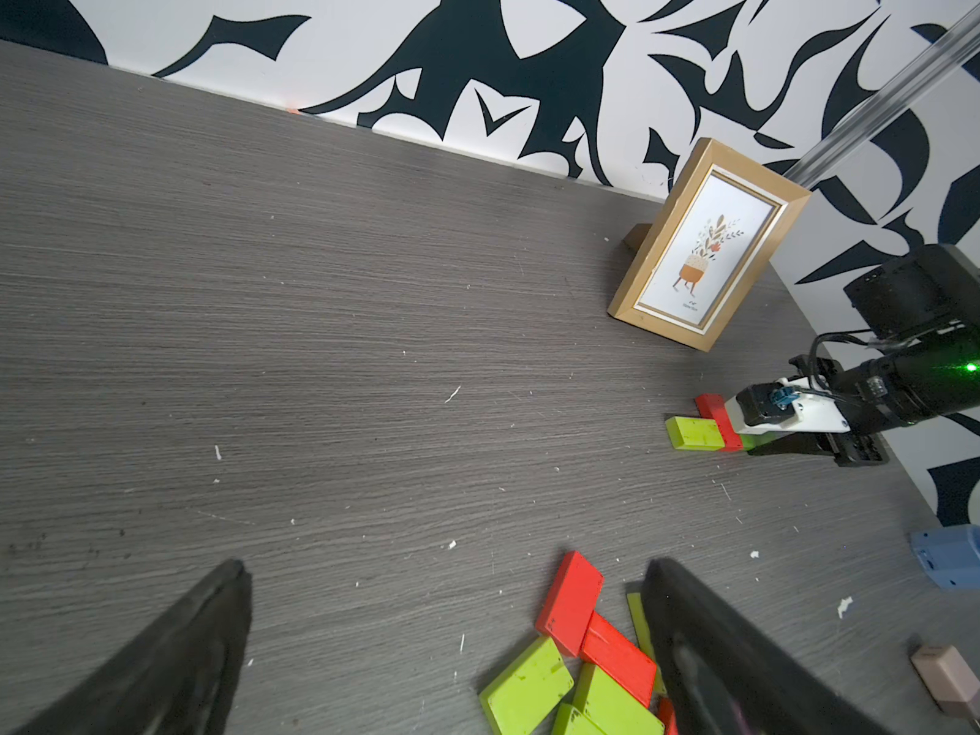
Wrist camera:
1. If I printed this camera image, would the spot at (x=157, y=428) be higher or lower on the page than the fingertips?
higher
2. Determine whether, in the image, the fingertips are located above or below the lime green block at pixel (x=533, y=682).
above
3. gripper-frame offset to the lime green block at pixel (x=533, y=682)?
right: 2.4 in, down: 8.4 in, forward: 3.4 in
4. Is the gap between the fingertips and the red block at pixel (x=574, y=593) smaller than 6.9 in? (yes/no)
no
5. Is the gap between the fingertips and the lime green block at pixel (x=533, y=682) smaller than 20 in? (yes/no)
yes
